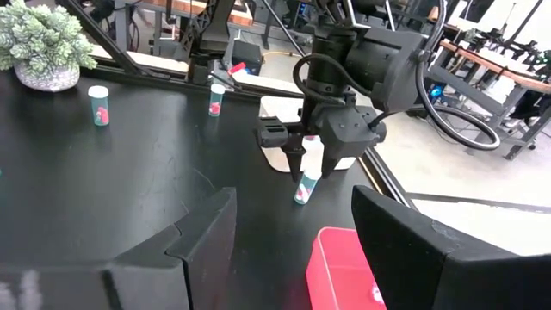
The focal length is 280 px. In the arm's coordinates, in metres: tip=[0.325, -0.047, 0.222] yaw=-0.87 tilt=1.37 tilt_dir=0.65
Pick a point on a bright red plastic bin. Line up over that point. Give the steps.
Bright red plastic bin: at (343, 288)
Going straight down, the gripper lands: below the picture
Gap right in the picture ≈ 0.134 m
Gap up in the picture ≈ 0.115 m
Picture right, in the arm's axes = (cos(yaw), sin(yaw)) = (cos(-0.87), sin(-0.87)) = (0.645, -0.764)
Picture up, in the arm's axes = (-sin(yaw), cos(yaw)) = (0.764, 0.645)
Move = gap right × picture right + gap up × picture up = 0.134 × (0.645, -0.764) + 0.115 × (0.764, 0.645) = (0.174, -0.028) m
Target = tip + move = (0.325, -0.047) + (0.174, -0.028) = (0.499, -0.075) m
Length of the move = √(0.174² + (-0.028)²) = 0.176 m
Lined up already (within 0.02 m)? 0.176 ≥ 0.02, so no
